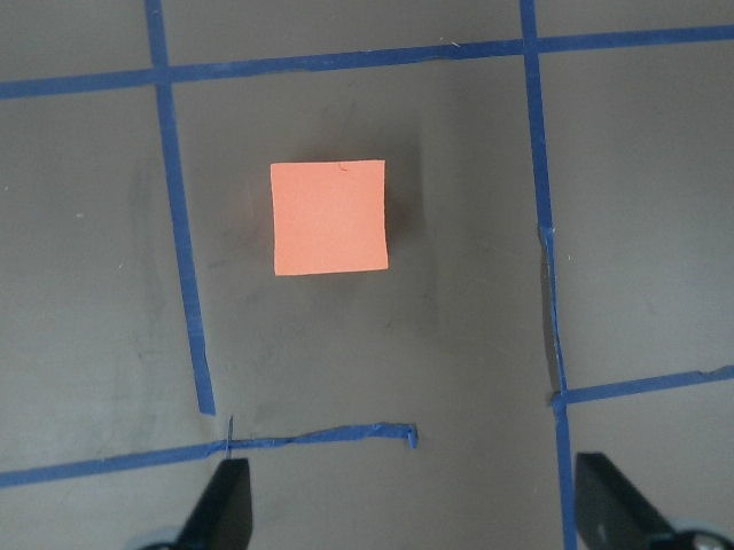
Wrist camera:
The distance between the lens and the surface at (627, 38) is 353 millimeters.
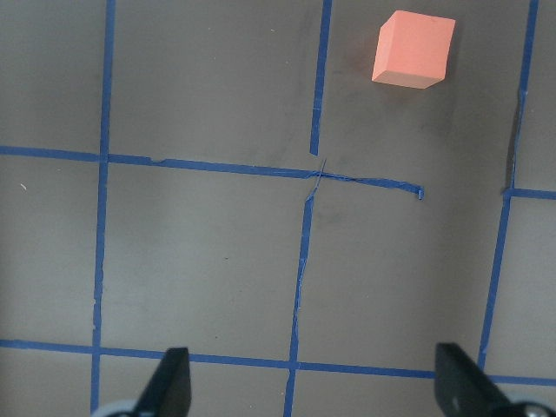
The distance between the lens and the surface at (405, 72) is 408 millimeters.
